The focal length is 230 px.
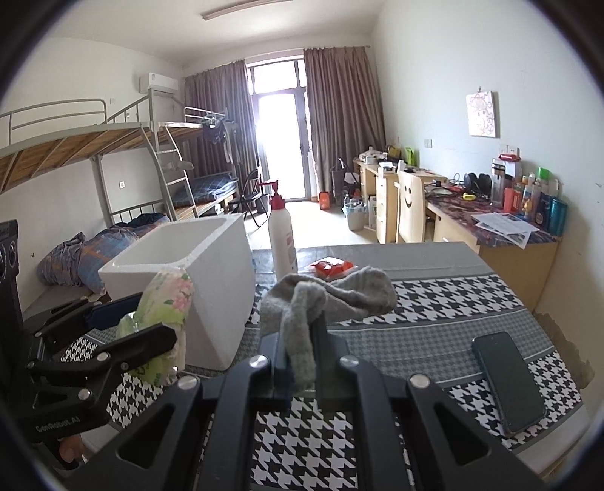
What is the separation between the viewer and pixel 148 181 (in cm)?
262.6

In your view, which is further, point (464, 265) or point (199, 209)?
point (199, 209)

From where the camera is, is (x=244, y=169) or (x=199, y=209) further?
(x=244, y=169)

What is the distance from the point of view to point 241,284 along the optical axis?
0.338 meters

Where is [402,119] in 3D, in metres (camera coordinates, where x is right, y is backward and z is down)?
(1.232, -2.310, -1.717)

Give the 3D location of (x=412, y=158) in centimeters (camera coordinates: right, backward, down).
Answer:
(120.6, -217.2, -109.2)

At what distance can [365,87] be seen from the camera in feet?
9.355

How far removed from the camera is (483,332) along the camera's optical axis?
263 mm

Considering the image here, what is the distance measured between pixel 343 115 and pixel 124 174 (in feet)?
10.779

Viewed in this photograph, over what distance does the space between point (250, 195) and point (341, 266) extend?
300.3 cm

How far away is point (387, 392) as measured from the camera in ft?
0.198

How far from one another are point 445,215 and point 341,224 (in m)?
2.118

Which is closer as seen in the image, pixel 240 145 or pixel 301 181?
pixel 240 145

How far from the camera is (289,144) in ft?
11.708

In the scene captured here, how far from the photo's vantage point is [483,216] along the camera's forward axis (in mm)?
699

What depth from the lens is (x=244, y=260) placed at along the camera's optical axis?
352 millimetres

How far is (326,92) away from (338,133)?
28.69 inches

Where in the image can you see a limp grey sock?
[328, 297]
